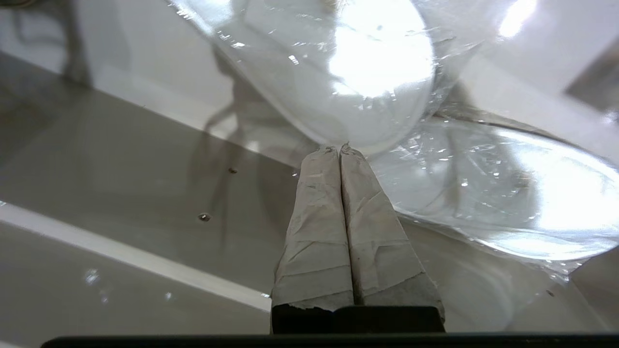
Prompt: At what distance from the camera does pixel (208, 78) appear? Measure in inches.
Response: 10.0 in

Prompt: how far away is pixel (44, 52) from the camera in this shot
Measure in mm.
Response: 257 mm

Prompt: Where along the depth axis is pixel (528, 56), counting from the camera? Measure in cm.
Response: 23.0 cm

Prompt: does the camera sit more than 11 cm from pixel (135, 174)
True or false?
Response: True

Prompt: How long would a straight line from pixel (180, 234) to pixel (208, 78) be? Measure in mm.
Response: 130 mm

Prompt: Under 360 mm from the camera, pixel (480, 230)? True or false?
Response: True

